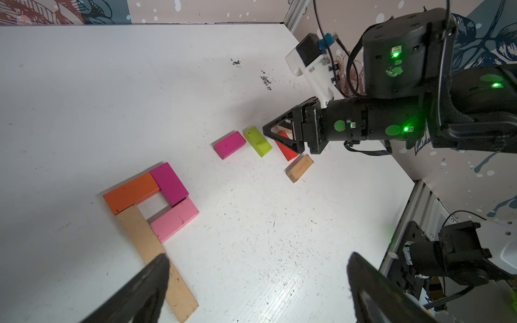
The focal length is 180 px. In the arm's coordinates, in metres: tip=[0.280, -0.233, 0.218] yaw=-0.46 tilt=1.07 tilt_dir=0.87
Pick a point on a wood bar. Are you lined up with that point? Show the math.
Wood bar: pixel (140, 231)
Spot straight below the gripper: (200, 271)
Offset right in the picture ≈ -0.084 m
Offset up in the picture ≈ 0.041 m
Picture right, in the arm's axes = (cos(yaw), sin(yaw)) = (cos(-0.46), sin(-0.46)) = (0.896, -0.444)
Picture up, in the arm's axes = (-sin(yaw), cos(yaw)) = (0.444, 0.896)
Move = offset right * picture right + offset up * picture up = -0.084 * (0.896, -0.444) + 0.041 * (0.444, 0.896) = (-0.057, 0.074) m
New position = tip + move = (0.280, -0.233) + (-0.057, 0.074) = (0.223, -0.159) m
Distance to move = sqrt((-0.057)^2 + 0.074^2) = 0.093 m
Lined up (within 0.02 m)? 0.093 >= 0.02, so no
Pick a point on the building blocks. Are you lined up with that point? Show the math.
Building blocks: pixel (168, 187)
Spot straight below the gripper: (200, 271)
Offset right in the picture ≈ -0.064 m
Offset up in the picture ≈ 0.101 m
Picture right, in the arm's axes = (cos(yaw), sin(yaw)) = (cos(-0.46), sin(-0.46)) = (0.896, -0.444)
Picture up, in the arm's axes = (-sin(yaw), cos(yaw)) = (0.444, 0.896)
Move = offset right * picture right + offset up * picture up = -0.064 * (0.896, -0.444) + 0.101 * (0.444, 0.896) = (-0.012, 0.119) m
New position = tip + move = (0.280, -0.233) + (-0.012, 0.119) = (0.268, -0.114) m
Distance to move = sqrt((-0.012)^2 + 0.119^2) = 0.120 m
Lined up (within 0.02 m)? 0.120 >= 0.02, so no
